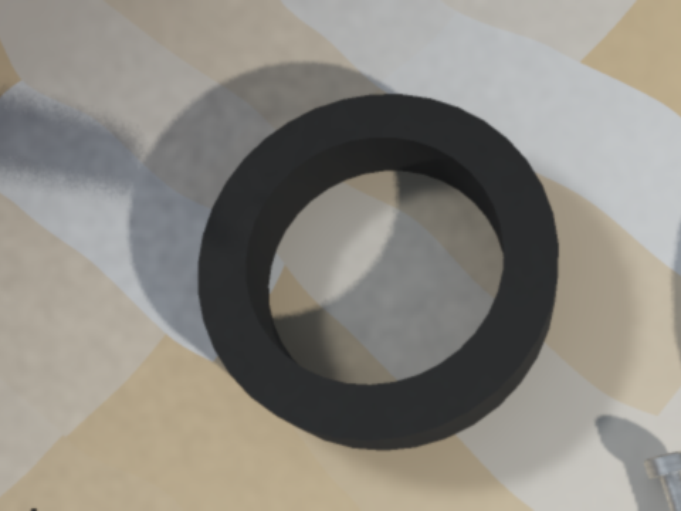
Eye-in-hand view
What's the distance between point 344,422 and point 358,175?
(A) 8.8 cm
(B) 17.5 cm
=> A
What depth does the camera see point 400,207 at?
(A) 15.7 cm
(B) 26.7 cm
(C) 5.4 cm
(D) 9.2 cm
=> B
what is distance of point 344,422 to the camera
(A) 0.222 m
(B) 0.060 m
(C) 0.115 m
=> A
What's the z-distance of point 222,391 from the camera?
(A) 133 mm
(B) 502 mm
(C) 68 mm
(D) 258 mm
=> D
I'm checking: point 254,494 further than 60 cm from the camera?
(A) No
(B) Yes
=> A
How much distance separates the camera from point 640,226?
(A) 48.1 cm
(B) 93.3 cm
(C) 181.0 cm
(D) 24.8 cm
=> D
